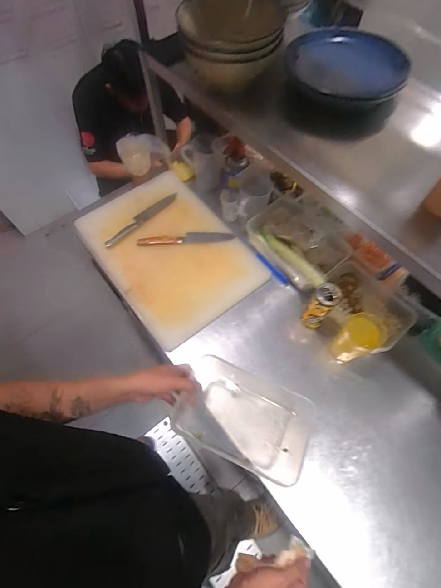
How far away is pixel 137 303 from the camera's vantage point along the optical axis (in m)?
0.85

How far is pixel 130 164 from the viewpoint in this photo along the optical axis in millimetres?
949

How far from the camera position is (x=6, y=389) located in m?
0.51

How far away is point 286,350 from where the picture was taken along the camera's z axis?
791mm

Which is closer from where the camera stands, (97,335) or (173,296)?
(173,296)

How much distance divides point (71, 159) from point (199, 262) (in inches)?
51.00

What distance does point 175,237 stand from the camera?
903mm

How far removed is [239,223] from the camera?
3.172 feet

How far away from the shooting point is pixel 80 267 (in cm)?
176.6

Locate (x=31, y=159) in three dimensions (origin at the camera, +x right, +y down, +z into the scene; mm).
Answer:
(-1010, -716, 1696)

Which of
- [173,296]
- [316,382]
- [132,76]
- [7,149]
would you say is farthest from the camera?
[7,149]

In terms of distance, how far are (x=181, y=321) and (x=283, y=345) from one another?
26.8cm

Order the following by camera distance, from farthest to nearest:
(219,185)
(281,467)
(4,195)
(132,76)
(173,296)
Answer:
(4,195), (132,76), (219,185), (173,296), (281,467)

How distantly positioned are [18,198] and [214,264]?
154.0 centimetres

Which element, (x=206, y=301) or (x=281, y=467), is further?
(x=206, y=301)

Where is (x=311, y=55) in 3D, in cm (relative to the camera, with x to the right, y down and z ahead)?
(19.2, -50.0, 66.5)

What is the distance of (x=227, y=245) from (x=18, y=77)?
55.88 inches

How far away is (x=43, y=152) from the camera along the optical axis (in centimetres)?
168.1

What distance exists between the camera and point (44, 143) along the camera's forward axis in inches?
64.99

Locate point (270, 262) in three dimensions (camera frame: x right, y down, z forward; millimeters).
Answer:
(137, -86, 878)

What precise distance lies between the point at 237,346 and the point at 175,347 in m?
0.15

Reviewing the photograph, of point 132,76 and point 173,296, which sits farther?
point 132,76

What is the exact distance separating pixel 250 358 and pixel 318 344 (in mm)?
175
